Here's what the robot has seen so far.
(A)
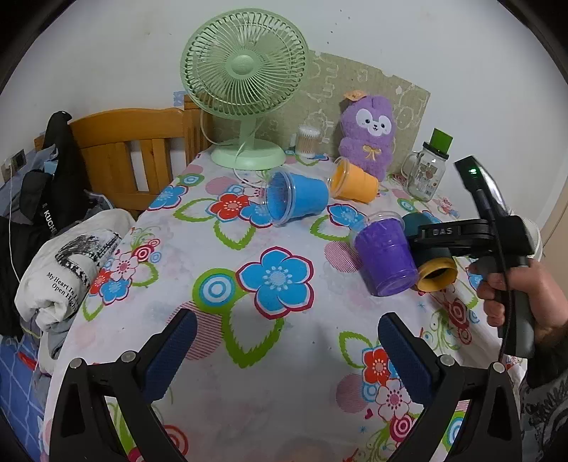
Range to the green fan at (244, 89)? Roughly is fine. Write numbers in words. twenty-eight centimetres
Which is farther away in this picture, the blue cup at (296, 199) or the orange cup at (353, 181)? the orange cup
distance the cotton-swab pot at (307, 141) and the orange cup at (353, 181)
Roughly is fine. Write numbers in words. twenty-two centimetres
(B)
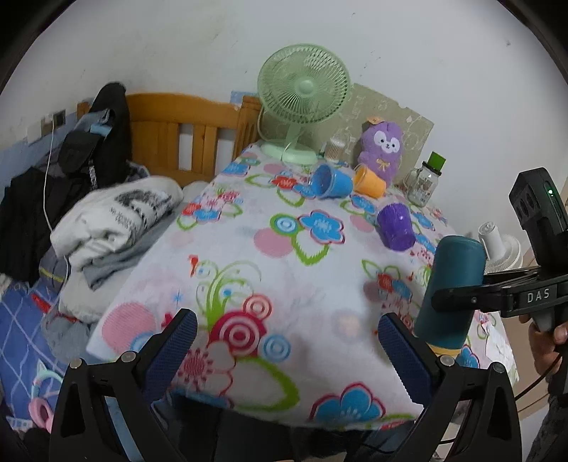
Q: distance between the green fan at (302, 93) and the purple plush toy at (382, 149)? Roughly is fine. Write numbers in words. thirty-one centimetres
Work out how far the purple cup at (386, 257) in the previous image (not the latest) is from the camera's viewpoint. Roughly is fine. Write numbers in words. twenty-three centimetres
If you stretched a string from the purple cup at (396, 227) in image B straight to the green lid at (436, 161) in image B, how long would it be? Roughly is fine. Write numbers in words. thirty-nine centimetres
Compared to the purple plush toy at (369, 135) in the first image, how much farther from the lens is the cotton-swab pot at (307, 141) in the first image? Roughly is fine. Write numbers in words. seven centimetres
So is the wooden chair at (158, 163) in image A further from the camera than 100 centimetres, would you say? no
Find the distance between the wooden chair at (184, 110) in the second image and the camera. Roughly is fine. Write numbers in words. fifty-nine centimetres
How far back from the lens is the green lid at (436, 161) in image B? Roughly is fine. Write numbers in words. fifty-one centimetres
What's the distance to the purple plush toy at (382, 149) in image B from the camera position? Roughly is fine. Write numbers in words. fifty-seven centimetres
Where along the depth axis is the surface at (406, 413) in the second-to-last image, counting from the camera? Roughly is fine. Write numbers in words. fourteen centimetres
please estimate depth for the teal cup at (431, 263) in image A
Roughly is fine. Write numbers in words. twenty-one centimetres
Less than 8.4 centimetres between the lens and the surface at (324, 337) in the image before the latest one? no
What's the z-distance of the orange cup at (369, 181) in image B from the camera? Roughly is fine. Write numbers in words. forty-nine centimetres
